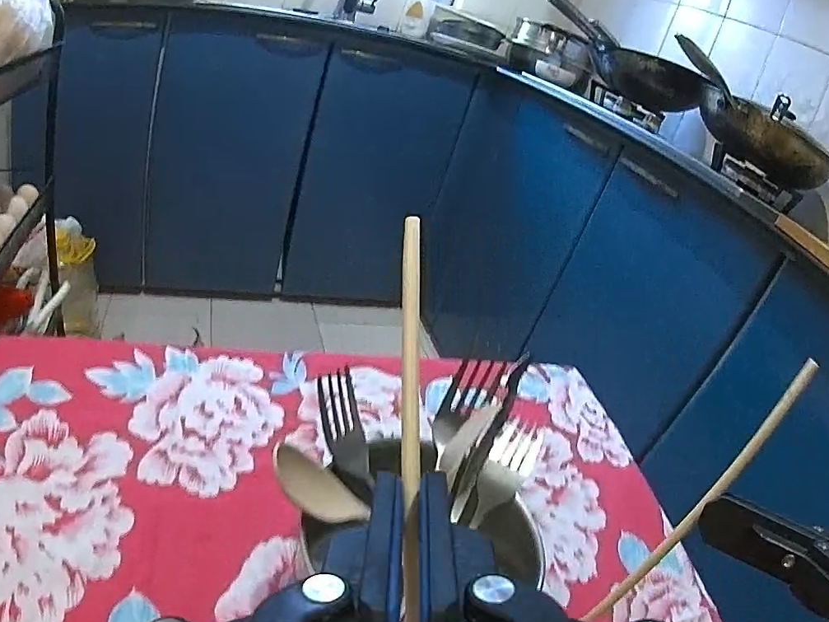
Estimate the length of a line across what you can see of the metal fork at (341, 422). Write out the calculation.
Physical size ≈ 6.2 cm
Opposite edges: (330, 373), (358, 496)
Size in the image = √((358 − 330)² + (496 − 373)²) = 126 px
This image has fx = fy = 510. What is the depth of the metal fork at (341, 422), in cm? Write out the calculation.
Depth = focal length × physical size / size in the image = 510 × 6.2 / 126 = 25.1 cm
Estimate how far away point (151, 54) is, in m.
0.847
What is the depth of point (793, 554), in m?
0.122
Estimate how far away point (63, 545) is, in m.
0.231
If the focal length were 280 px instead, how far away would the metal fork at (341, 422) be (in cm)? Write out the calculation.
Depth = focal length × physical size / size in the image = 280 × 6.2 / 126 = 13.8 cm
